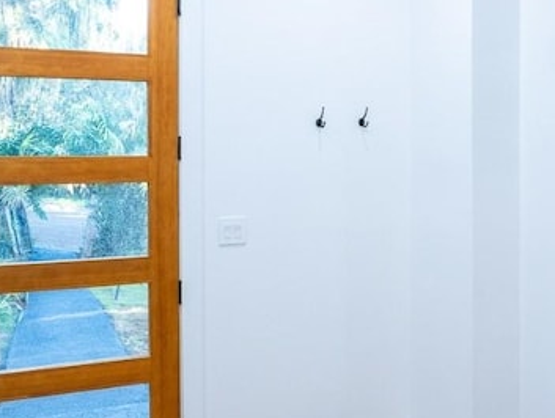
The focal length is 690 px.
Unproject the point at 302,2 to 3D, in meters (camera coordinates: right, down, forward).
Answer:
(0.12, -0.96, 3.20)

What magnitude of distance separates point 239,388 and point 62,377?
29.6 inches

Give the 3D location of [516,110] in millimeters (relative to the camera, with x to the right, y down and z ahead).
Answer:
(1072, -441, 3017)

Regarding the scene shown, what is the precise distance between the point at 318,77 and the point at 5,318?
5.55ft

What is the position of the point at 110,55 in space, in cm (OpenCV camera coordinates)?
(-68, -63, 292)

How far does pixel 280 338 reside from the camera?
10.5 feet

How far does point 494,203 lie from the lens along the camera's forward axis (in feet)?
9.79

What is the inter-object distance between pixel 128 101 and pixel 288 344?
4.27 ft

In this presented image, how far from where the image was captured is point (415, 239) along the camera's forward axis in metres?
3.40

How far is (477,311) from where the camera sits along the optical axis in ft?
9.69

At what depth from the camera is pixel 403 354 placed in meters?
3.45

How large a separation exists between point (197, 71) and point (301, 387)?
1.52m

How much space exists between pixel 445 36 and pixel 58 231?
1881 millimetres

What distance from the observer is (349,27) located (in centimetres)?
329

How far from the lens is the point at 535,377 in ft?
9.68

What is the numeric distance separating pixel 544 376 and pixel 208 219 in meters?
1.62

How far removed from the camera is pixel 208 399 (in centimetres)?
308

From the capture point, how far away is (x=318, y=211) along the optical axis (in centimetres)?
327
